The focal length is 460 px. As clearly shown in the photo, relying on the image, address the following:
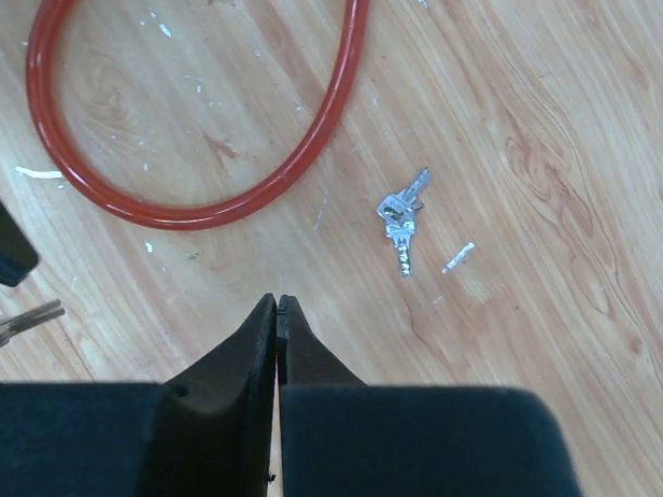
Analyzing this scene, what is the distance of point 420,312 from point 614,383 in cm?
14.1

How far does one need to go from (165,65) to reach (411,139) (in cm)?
15.2

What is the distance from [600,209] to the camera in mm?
305

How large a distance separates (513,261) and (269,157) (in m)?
0.166

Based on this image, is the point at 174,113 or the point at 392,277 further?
the point at 392,277

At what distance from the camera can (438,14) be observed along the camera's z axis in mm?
281

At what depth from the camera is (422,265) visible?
29.1cm

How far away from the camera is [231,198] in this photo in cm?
27.0

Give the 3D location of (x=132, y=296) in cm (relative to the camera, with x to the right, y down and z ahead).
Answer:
(-11.7, 2.8, 26.6)

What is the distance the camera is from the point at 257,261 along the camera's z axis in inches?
10.84

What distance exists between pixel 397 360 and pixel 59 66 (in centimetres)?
26.5

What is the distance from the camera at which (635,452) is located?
321 millimetres

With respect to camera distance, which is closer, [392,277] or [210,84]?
[210,84]

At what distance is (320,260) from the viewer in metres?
0.281

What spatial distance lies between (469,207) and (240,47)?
0.550ft

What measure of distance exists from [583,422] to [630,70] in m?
0.227

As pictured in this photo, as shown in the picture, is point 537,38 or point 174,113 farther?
point 537,38

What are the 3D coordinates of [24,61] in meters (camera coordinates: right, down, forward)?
(-0.174, -0.106, 0.248)

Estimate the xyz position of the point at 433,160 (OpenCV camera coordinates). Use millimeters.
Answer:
(62, -54, 287)

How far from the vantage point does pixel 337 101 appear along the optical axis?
266 mm

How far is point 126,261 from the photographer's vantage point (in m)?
0.264
